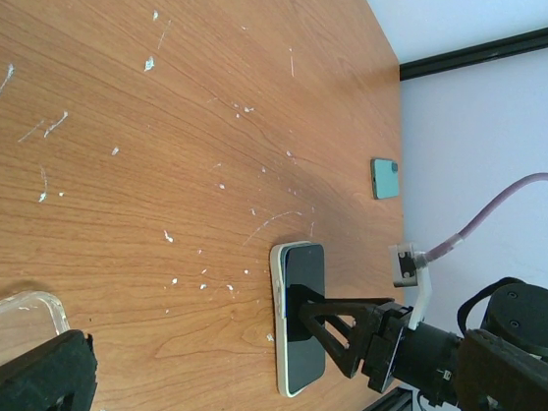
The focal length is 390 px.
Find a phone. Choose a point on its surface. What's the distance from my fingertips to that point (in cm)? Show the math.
Where the fingertips would meet: at (274, 353), depth ≈ 9.5 cm
Phone: at (297, 263), depth ≈ 39.9 cm
Ahead = object depth − fingertip depth = 39.9 − 9.5 = 30.4 cm
Right of the fingertips ≈ 2.8 cm
Down from the fingertips ≈ 1.7 cm
Total distance = √(ahead² + right² + down²) = √(30.4² + 2.8² + 1.7²) = 30.6 cm
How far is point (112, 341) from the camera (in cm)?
22.9
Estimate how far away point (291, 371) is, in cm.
38.2
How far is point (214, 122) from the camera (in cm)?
32.0
